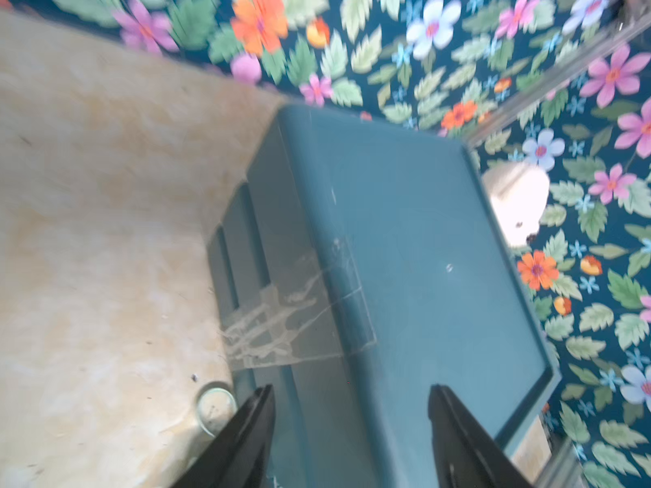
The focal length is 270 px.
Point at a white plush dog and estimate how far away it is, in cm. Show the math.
Location: (514, 181)
Edges: (508, 162), (536, 235)
Size in pixels = sqrt((536 - 508)^2 + (235 - 162)^2) = 78 px
Real size ≈ 12.1 cm
Depth = focal length * real size / size in pixels = 270 * 12.1 / 78 = 41.9 cm
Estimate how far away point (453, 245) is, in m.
0.190
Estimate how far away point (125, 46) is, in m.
0.332
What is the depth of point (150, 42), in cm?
34.8
